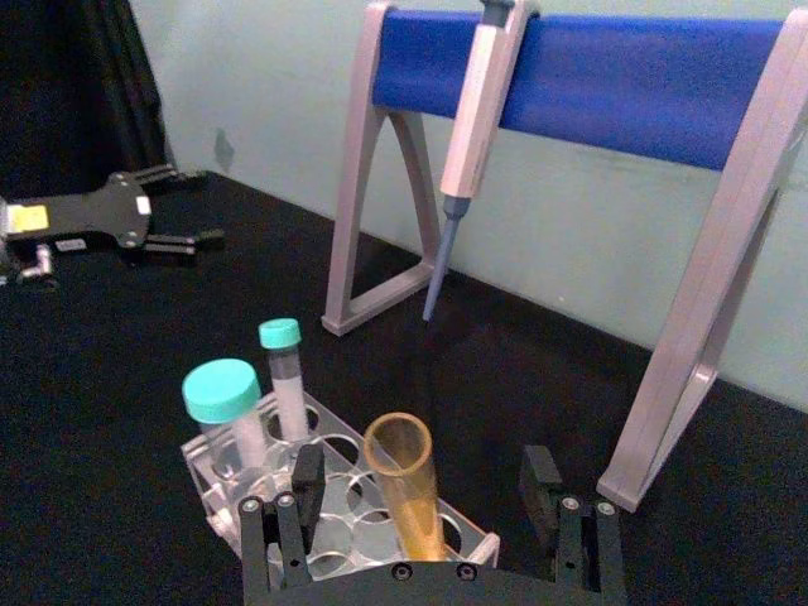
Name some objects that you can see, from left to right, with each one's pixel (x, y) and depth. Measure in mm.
tube with teal cap: [222, 395], 229 mm
tube with teal cap: [280, 337], 271 mm
pipette: [498, 37], 282 mm

